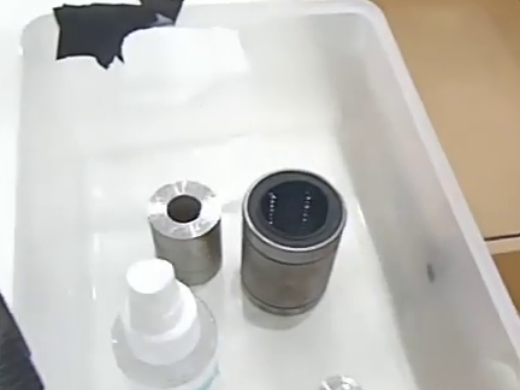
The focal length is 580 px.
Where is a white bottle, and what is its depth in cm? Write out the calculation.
Position in the image: (166, 334)
Edges: (115, 355), (217, 349)
Span in pixels = √((217 - 115)² + (355 - 349)²) = 102 px
Physical span ≈ 3.9 cm
Depth = focal length × physical span / span in pixels = 580 × 3.9 / 102 = 22.2 cm
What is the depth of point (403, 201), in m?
0.315
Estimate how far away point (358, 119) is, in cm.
37.2
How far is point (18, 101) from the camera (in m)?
0.265
